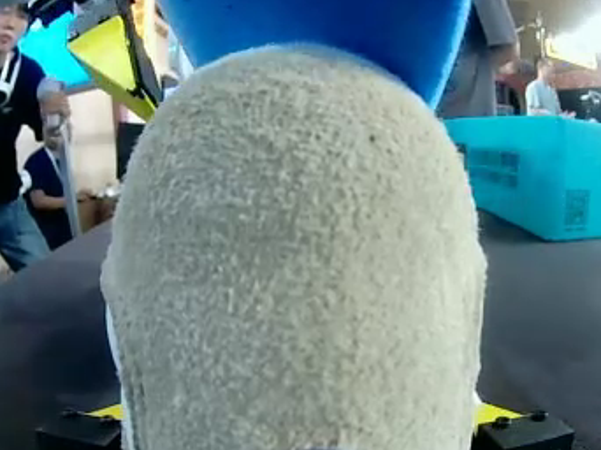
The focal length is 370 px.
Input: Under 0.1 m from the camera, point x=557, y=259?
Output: No.
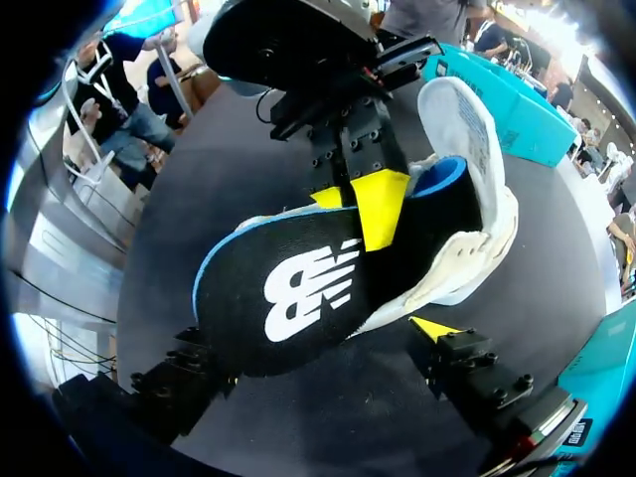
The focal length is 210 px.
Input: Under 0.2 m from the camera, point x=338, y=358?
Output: Yes.
